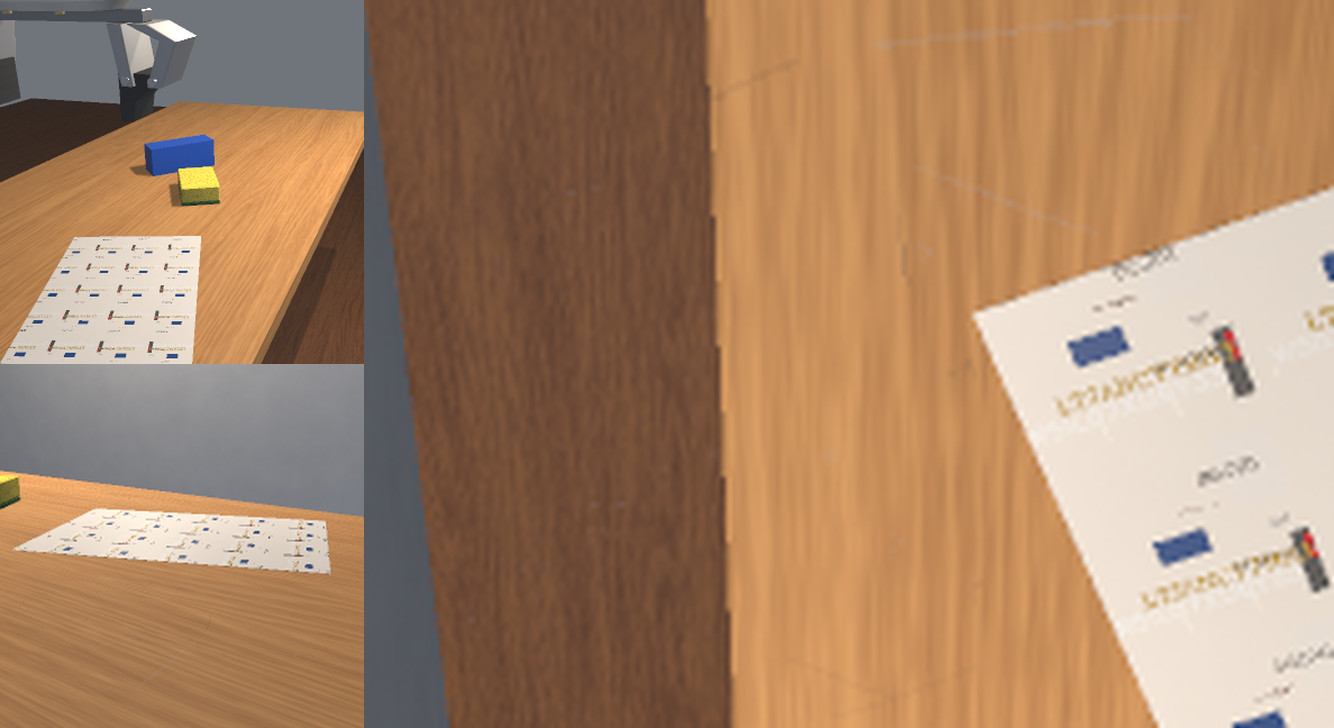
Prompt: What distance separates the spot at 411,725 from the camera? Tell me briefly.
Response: Depth: 59.7 inches.

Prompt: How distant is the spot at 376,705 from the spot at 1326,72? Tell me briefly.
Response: They're about 43.6 inches apart.

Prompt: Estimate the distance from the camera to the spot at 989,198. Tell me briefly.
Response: About 17.2 inches.

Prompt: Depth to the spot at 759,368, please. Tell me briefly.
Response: Depth: 18.1 inches.

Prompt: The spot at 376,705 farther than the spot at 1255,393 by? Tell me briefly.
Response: Close to 37.5 inches.

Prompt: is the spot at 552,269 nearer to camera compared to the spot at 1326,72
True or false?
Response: false

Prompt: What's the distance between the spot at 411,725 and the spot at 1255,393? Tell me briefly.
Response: 45.4 inches or so.

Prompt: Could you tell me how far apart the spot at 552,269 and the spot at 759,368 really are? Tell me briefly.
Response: My estimate is 39.0 inches.

